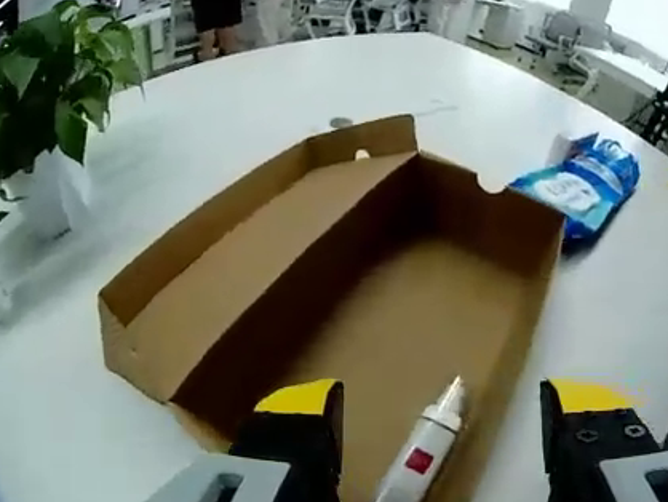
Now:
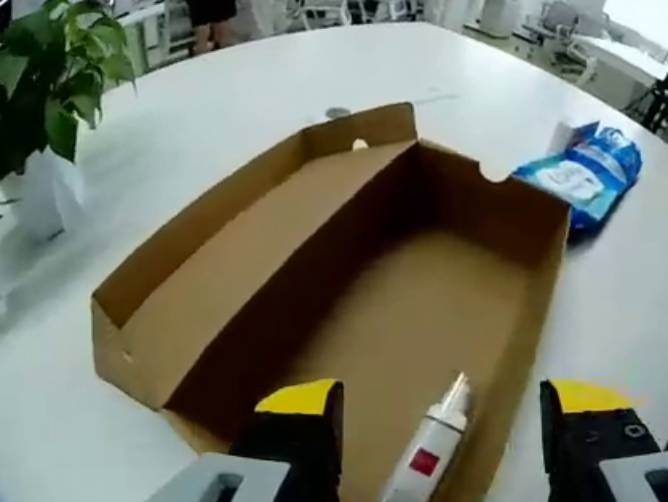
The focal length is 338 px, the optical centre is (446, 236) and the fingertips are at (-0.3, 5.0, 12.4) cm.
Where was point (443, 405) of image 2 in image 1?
[438, 407]
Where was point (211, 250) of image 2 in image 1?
[215, 255]
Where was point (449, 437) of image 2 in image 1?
[444, 437]
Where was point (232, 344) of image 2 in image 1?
[235, 345]
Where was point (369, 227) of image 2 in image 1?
[370, 235]
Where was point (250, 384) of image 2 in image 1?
[252, 383]
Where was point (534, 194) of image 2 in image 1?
[531, 205]
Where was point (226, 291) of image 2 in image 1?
[229, 295]
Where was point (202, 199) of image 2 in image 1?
[207, 204]
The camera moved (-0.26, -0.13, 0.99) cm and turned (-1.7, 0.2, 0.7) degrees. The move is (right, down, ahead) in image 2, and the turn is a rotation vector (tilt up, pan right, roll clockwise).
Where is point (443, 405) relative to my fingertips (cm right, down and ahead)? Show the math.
Same point in image 1: (438, 407)
Lens distortion: noticeable, but triangulation still works here
With the camera's turn undone = (438, 407) rotated by (1.7, -0.2, -0.7) degrees = (439, 395)
Shift in y = 395 − 405 = -10 px
Pixels from centre = 395 − 236 = 159 px
Depth = (focal length × move down − pixels from centre × move ahead) ÷ shift = (338 × (-0.13) − 159 × 0.99) ÷ (-10) = (-43.94 − 157.41) ÷ (-10) = -201.35 ÷ (-10) = 20.1 cm
Right of the camera ≈ -0.2 cm
Down from the camera ≈ 11.1 cm
Offset = (right, down, depth) − fingertips = (-0.2, 11.1, 20.1) − (-0.3, 5.0, 12.4) = (0.1, 6.1, 7.7) cm
Between the fingers? no
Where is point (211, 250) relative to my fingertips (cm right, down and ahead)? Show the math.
Same point in image 1: (215, 255)
Lens distortion: too large to triangulate
Depth ≈ 23.7 cm
Right of the camera ≈ -19.9 cm
Down from the camera ≈ 1.2 cm
Offset = (right, down, depth) − fingertips = (-19.9, 1.2, 23.7) − (-0.3, 5.0, 12.4) = (-19.6, -3.8, 11.3) cm
Between the fingers? no
